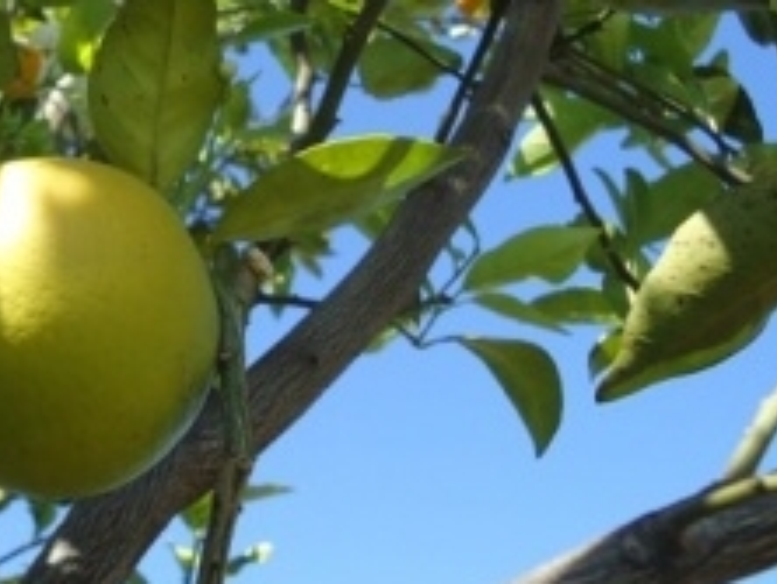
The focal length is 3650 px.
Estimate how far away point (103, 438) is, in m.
1.051
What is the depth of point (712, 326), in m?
1.099
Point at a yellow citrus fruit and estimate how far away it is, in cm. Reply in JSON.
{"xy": [54, 326], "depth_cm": 104.4}
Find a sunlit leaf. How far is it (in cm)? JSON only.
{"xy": [754, 264], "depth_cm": 109.6}
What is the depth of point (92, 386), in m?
1.044
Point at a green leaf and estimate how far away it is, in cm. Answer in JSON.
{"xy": [330, 187], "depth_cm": 111.3}
